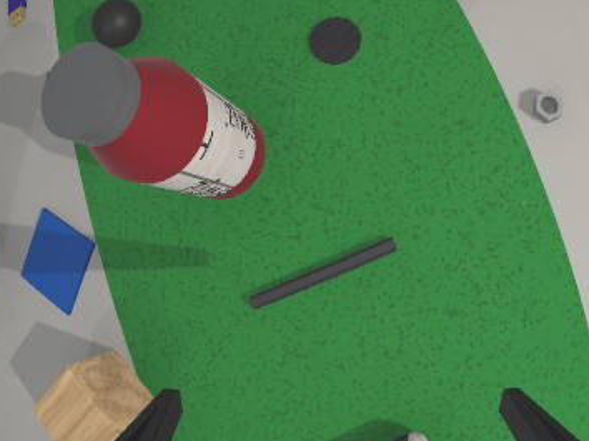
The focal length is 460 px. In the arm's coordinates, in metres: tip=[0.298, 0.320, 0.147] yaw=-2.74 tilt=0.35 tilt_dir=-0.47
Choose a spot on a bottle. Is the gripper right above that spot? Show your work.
Bottle: at (152, 122)
Where the gripper would land: (380, 326)
Error right in the image ≈ -0.064 m
Error up in the image ≈ 0.074 m
Image right, in the arm's axes = (cos(yaw), sin(yaw)) = (cos(-2.74), sin(-2.74)) = (-0.920, -0.391)
Image up, in the arm's axes = (-sin(yaw), cos(yaw)) = (0.391, -0.920)
Move = error right × image right + error up × image up = -0.064 × (-0.920, -0.391) + 0.074 × (0.391, -0.920) = (0.088, -0.043) m
Target = tip + move = (0.298, 0.320) + (0.088, -0.043) = (0.386, 0.277) m
Length of the move = √(0.088² + (-0.043)²) = 0.098 m
Lined up (within 0.02 m)? 0.098 ≥ 0.02, so no
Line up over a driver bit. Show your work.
Driver bit: at (323, 273)
Where the gripper would land: (380, 326)
Error right in the image ≈ -0.026 m
Error up in the image ≈ 0.024 m
Image right, in the arm's axes = (cos(yaw), sin(yaw)) = (cos(-2.74), sin(-2.74)) = (-0.920, -0.391)
Image up, in the arm's axes = (-sin(yaw), cos(yaw)) = (0.391, -0.920)
Move = error right × image right + error up × image up = -0.026 × (-0.920, -0.391) + 0.024 × (0.391, -0.920) = (0.033, -0.012) m
Target = tip + move = (0.298, 0.320) + (0.033, -0.012) = (0.331, 0.308) m
Length of the move = √(0.033² + (-0.012)²) = 0.035 m
Lined up to begin with (within 0.02 m)? 0.035 ≥ 0.02, so no
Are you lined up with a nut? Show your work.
Nut: at (541, 112)
Where the gripper would land: (380, 326)
Error right in the image ≈ 0.074 m
Error up in the image ≈ 0.098 m
Image right, in the arm's axes = (cos(yaw), sin(yaw)) = (cos(-2.74), sin(-2.74)) = (-0.920, -0.391)
Image up, in the arm's axes = (-sin(yaw), cos(yaw)) = (0.391, -0.920)
Move = error right × image right + error up × image up = 0.074 × (-0.920, -0.391) + 0.098 × (0.391, -0.920) = (-0.030, -0.119) m
Target = tip + move = (0.298, 0.320) + (-0.030, -0.119) = (0.268, 0.201) m
Length of the move = √((-0.030)² + (-0.119)²) = 0.123 m
Lined up (within 0.02 m)? 0.123 ≥ 0.02, so no
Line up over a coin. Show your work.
Coin: at (335, 40)
Where the gripper would land: (380, 326)
Error right in the image ≈ -0.021 m
Error up in the image ≈ 0.136 m
Image right, in the arm's axes = (cos(yaw), sin(yaw)) = (cos(-2.74), sin(-2.74)) = (-0.920, -0.391)
Image up, in the arm's axes = (-sin(yaw), cos(yaw)) = (0.391, -0.920)
Move = error right × image right + error up × image up = -0.021 × (-0.920, -0.391) + 0.136 × (0.391, -0.920) = (0.072, -0.117) m
Target = tip + move = (0.298, 0.320) + (0.072, -0.117) = (0.370, 0.203) m
Length of the move = √(0.072² + (-0.117)²) = 0.137 m
Lined up to begin with (within 0.02 m)? 0.137 ≥ 0.02, so no
